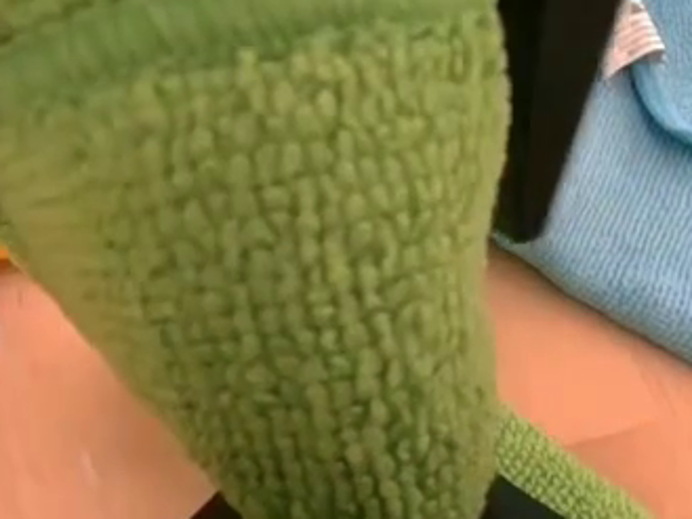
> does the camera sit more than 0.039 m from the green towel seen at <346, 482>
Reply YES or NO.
YES
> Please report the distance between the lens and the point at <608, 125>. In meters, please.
0.206 m.
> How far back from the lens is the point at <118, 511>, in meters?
Close to 0.154 m.
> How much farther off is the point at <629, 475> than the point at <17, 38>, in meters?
Approximately 0.115 m.
